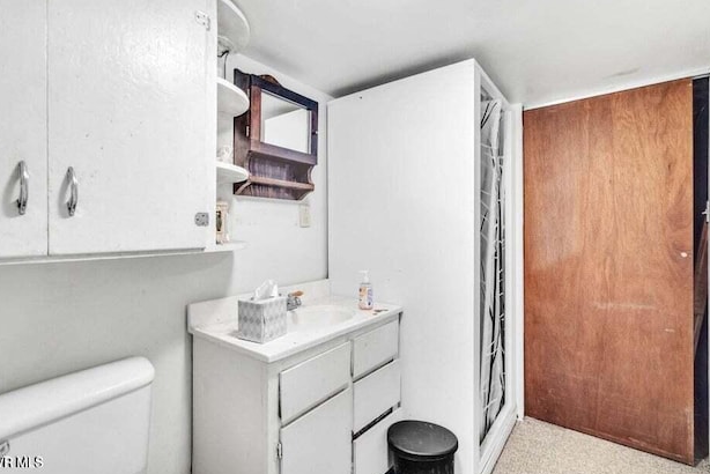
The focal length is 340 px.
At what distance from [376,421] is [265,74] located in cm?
180

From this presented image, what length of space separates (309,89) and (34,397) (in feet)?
5.92

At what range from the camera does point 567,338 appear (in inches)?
86.5

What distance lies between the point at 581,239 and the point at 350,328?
162cm

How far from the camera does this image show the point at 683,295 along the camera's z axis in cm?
189

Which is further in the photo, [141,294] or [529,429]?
[529,429]

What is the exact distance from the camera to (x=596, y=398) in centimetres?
212

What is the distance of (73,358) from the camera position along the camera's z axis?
115 centimetres

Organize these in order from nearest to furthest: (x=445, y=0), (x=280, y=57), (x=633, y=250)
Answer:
(x=445, y=0) < (x=280, y=57) < (x=633, y=250)

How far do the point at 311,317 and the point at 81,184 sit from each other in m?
1.18

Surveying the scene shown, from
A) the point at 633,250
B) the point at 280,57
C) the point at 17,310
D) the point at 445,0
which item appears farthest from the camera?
the point at 633,250

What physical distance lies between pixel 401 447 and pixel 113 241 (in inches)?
55.9

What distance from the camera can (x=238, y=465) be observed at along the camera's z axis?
1.26 meters

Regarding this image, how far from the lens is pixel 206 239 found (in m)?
1.14

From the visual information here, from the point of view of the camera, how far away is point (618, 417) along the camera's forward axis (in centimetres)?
206

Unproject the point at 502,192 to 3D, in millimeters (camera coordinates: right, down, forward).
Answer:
(924, -280, 2170)

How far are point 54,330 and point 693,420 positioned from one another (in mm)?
3005

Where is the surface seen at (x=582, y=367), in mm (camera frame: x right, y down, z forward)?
(1413, 809, 2154)

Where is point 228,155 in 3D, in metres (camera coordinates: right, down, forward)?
(-0.53, -0.34, 1.43)

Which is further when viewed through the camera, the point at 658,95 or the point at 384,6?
the point at 658,95

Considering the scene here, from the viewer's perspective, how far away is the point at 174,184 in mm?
1054

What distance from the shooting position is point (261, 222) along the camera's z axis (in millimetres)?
1766

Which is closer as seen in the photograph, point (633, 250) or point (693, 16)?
point (693, 16)
